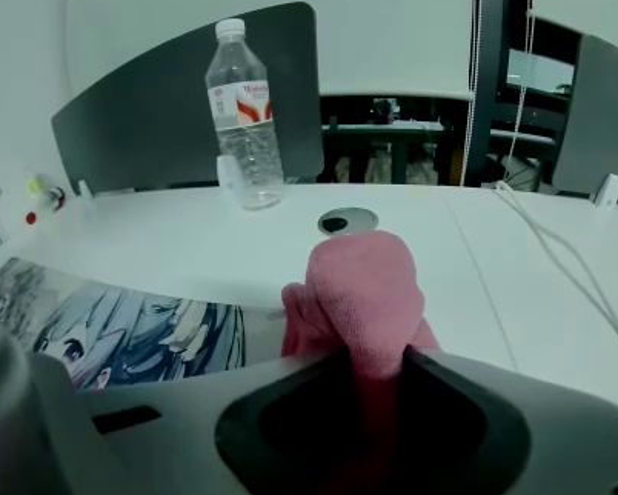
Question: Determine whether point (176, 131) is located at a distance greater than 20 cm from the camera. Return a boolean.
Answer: True

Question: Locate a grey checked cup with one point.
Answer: Grey checked cup not visible

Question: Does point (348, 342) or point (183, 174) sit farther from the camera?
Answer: Point (183, 174)

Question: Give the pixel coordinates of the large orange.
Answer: Large orange not visible

